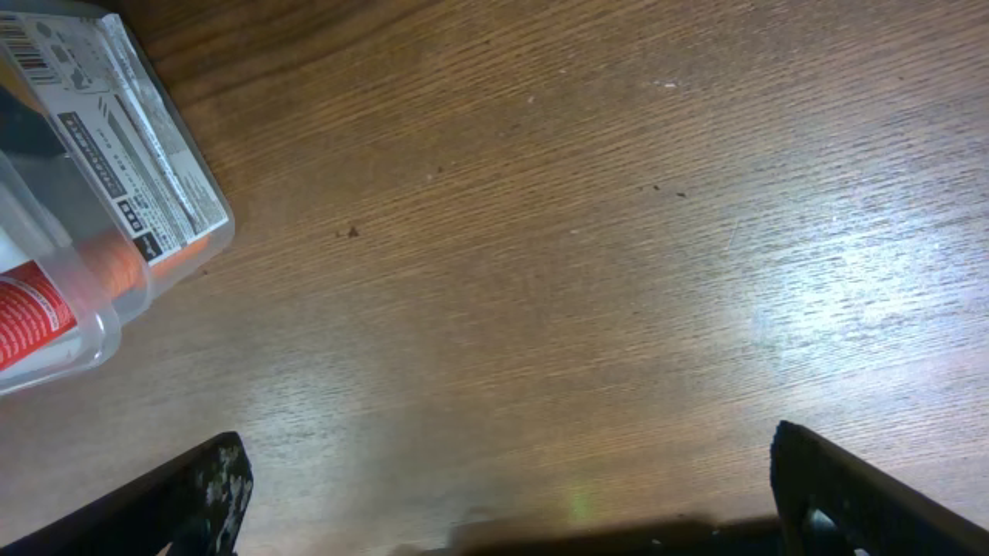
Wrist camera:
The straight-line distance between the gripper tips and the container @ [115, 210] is 16.9 cm.
